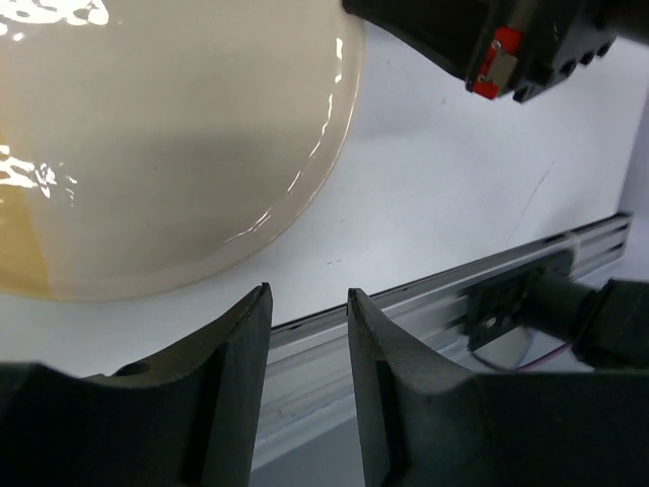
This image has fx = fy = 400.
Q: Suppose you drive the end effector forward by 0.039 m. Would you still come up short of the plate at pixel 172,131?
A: yes
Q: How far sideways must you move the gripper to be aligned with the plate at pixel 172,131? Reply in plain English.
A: Measured sideways from the fingers, the position of the plate at pixel 172,131 is 6.4 cm to the left.
